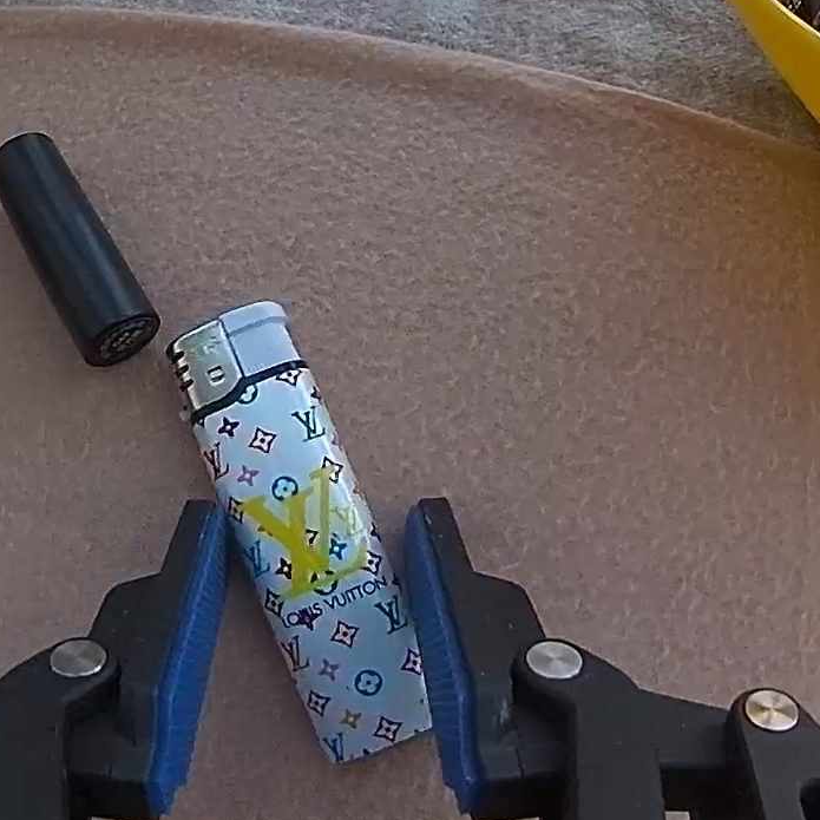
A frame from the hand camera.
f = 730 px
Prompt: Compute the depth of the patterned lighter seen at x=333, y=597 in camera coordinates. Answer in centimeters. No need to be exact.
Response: about 11 cm

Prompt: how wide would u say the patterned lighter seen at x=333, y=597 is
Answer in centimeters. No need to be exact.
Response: about 2 cm

